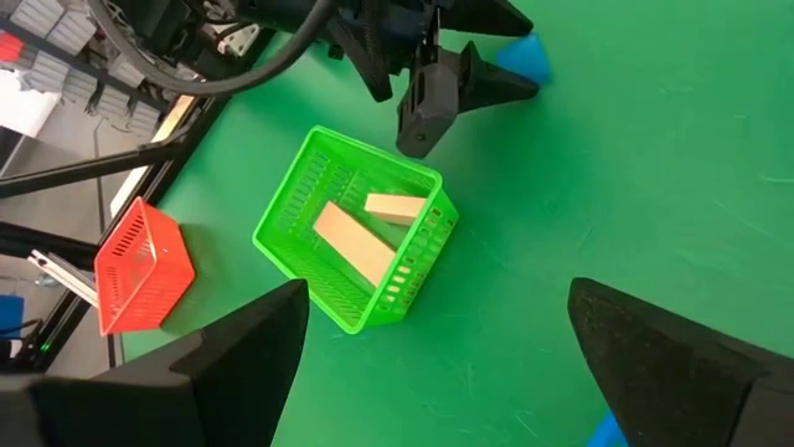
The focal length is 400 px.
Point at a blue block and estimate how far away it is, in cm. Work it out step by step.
Position in the image: (522, 60)
Edge pixels: (515, 42), (530, 79)
Apparent span = sqrt((530 - 515)^2 + (79 - 42)^2) = 40 px
Physical span: about 2.8 cm
Depth = focal length * physical span / apparent span = 400 * 2.8 / 40 = 28.0 cm
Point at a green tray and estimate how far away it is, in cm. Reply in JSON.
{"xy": [343, 169], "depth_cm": 34.9}
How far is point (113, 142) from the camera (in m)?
2.83
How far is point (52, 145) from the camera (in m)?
3.25
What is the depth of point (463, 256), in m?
0.28
